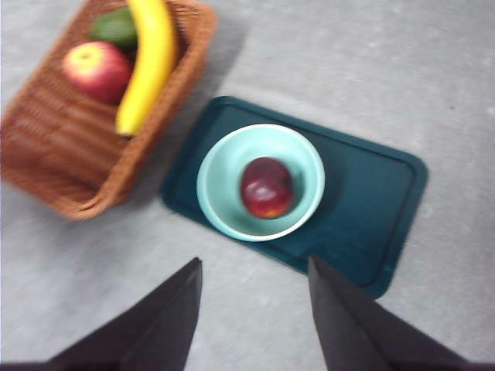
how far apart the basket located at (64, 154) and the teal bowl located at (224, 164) They're about 223 millimetres apart.
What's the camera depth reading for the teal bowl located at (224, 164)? It's roughly 373 millimetres from the lens.
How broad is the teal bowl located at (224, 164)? About 125 millimetres across.
